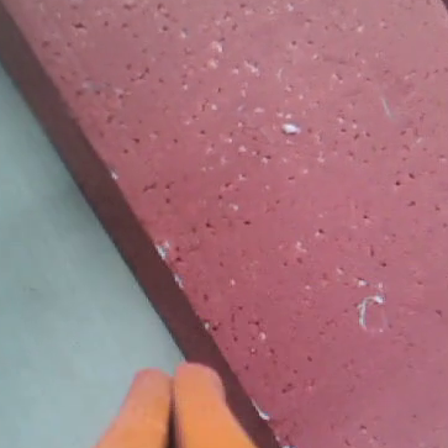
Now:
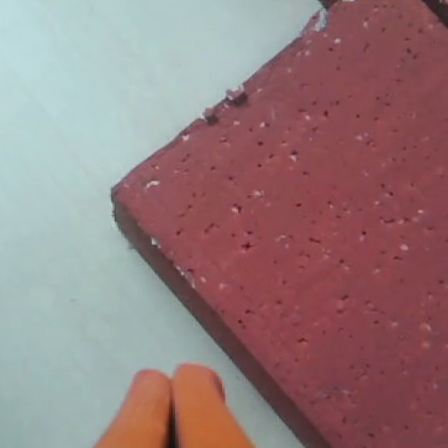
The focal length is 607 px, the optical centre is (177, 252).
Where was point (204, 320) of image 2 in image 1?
[180, 332]
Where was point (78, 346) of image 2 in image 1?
[34, 336]
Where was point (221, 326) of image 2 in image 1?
[207, 346]
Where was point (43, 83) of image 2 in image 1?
hidden
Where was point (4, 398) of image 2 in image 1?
out of view
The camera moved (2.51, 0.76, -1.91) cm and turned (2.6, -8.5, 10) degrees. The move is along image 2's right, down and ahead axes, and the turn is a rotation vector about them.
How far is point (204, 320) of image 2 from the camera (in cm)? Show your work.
Match in image 1: (180, 332)
Lens distortion: small
Without the rotation = (180, 332) rotated by (-2.6, 8.5, -10) degrees = (287, 352)
Shift in x = 287 - 204 = 83 px
Pixels from centre = 287 - 177 = 110 px
Depth = (focal length * move right - pixels from centre * move ahead) / shift = (607 * 2.51 - 110 * (-1.91)) / 83 = (1523.57 - (-210.1)) / 83 = 1733.67 / 83 = 20.9 cm
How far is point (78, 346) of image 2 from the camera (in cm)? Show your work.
Match in image 1: (34, 336)
Lens distortion: small
Without the rotation = (34, 336) rotated by (-2.6, 8.5, -10) degrees = (144, 378)
Shift in x = 144 - 78 = 66 px
Pixels from centre = 144 - 177 = -33 px
Depth = (focal length * move right - pixels from centre * move ahead) / shift = (607 * 2.51 - (-33) * (-1.91)) / 66 = (1523.57 - 63.03) / 66 = 1460.54 / 66 = 22.1 cm
